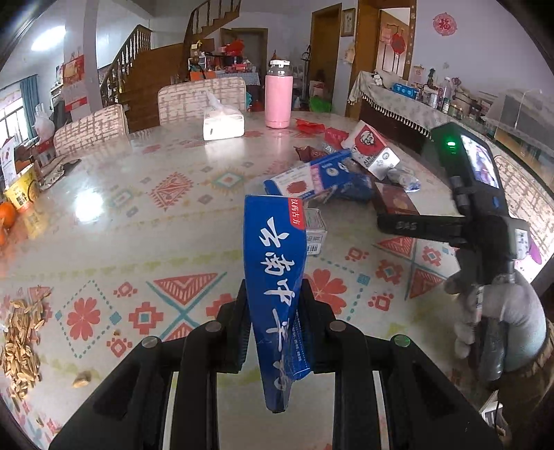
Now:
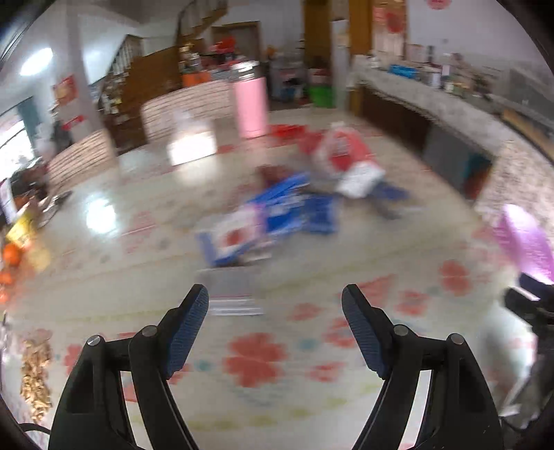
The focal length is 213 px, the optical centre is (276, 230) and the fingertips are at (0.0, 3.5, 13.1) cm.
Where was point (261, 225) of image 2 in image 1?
[318, 181]
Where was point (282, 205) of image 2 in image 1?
[333, 169]
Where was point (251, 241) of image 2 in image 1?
[312, 192]
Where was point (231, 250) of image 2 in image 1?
[295, 196]
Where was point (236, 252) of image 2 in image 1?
[300, 198]
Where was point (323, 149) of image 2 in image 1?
[351, 138]
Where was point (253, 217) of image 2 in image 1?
[312, 174]
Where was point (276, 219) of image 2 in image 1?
[331, 178]
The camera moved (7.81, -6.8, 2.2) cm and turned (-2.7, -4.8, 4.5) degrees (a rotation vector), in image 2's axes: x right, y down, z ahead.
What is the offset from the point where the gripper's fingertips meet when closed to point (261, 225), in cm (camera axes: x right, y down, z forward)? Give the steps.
Match in image 1: (318, 181)
Lens distortion: small
With the camera's turn undone = (318, 181) rotated by (2.7, 4.8, -4.5) degrees = (333, 165)
Shift in x = 333 - 261 = 72 px
Pixels from centre = 333 - 276 = 57 px
Depth = (focal length * move right - pixels from centre * move ahead) / shift = (213 * 7.81 - 57 * 2.2) / 72 = (1663.53 - 125.4) / 72 = 1538.13 / 72 = 21.4 cm
Right of the camera = (x - centre x) * depth / focal length = (261 - 276) * 21.4 / 213 = -1.5 cm
Down from the camera = (y - centre y) * depth / focal length = (225 - 230) * 21.4 / 213 = -0.5 cm
Offset = (right, down, depth) - fingertips = (-1.5, -0.5, 21.4) - (0.0, 3.5, 13.1) = (-1.5, -4.0, 8.3) cm
Between the fingers? no
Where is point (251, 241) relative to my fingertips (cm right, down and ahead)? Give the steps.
Match in image 1: (312, 192)
Lens distortion: small
With the camera's turn undone = (312, 192) rotated by (2.7, 4.8, -4.5) degrees = (327, 177)
Shift in x = 327 - 251 = 76 px
Pixels from centre = 327 - 276 = 51 px
Depth = (focal length * move right - pixels from centre * move ahead) / shift = (213 * 7.81 - 51 * 2.2) / 76 = (1663.53 - 112.2) / 76 = 1551.33 / 76 = 20.4 cm
Right of the camera = (x - centre x) * depth / focal length = (251 - 276) * 20.4 / 213 = -2.4 cm
Down from the camera = (y - centre y) * depth / focal length = (241 - 230) * 20.4 / 213 = 1.1 cm
Offset = (right, down, depth) - fingertips = (-2.4, 1.1, 20.4) - (0.0, 3.5, 13.1) = (-2.4, -2.4, 7.3) cm
Between the fingers? no
